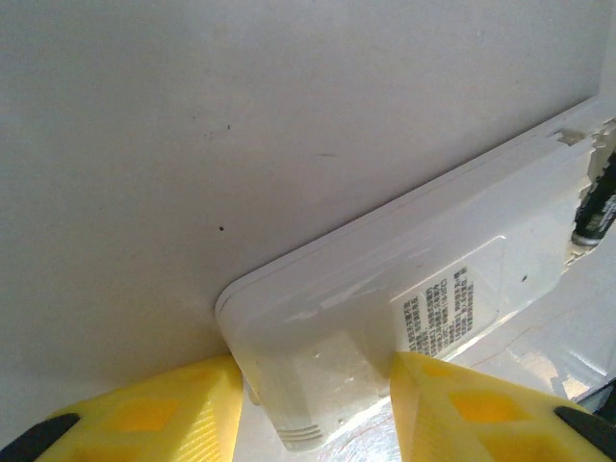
A mislabeled point sits on the white remote control at x=404, y=279 although it was supposed to mark the dark battery at x=597, y=206. Is the mistake an offset to the right or left? Answer in JSON.
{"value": "left"}
Tap the dark battery at x=597, y=206 on its right side, camera view. Does the dark battery at x=597, y=206 end up farther or closer, relative to the white remote control at x=404, y=279? Answer in JSON.
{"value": "closer"}
